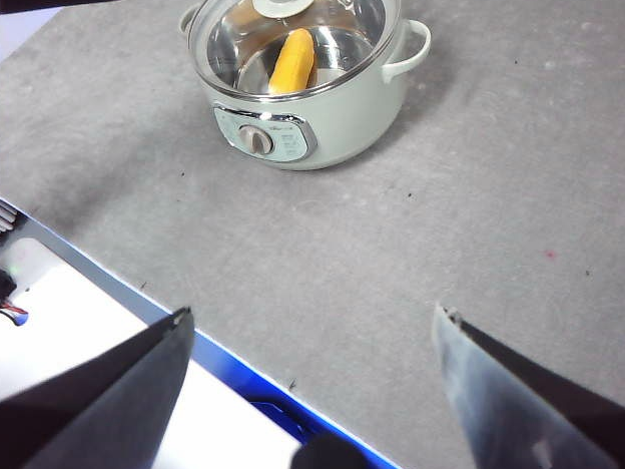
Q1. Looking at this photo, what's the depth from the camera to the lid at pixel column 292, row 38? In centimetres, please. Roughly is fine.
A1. 56

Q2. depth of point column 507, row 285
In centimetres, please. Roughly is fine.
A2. 45

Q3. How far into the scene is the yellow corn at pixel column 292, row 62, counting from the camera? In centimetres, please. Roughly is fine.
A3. 53

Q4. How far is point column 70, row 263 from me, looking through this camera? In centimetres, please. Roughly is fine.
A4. 57

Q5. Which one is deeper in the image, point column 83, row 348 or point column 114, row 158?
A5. point column 114, row 158

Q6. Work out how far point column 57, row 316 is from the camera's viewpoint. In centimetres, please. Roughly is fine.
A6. 54

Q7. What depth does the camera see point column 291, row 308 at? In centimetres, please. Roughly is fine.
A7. 48

